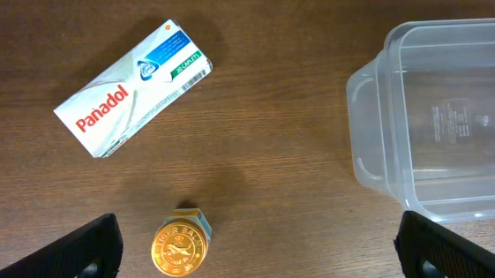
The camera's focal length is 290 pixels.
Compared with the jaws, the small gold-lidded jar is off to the left.
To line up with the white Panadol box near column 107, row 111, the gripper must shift left.
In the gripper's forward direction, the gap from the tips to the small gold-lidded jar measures 3.0 inches.
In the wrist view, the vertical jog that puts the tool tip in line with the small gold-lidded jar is 3.5 inches down.
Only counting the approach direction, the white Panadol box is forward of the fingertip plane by 5.4 inches.
